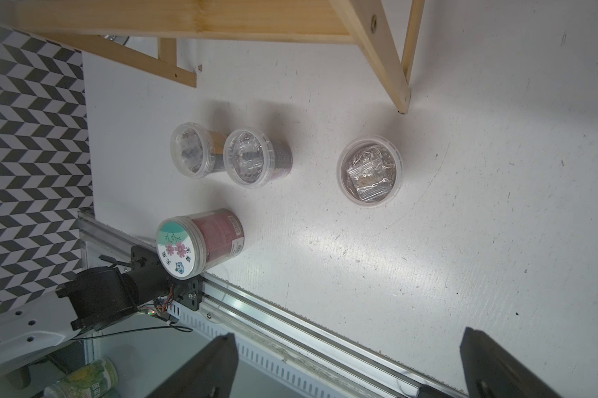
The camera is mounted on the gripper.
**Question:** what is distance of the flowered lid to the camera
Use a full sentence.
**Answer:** The flowered lid has a depth from the camera of 31.8 centimeters.

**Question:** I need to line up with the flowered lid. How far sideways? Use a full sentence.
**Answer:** The left/right displacement of the flowered lid relative to the tool tip is 22.0 centimeters left.

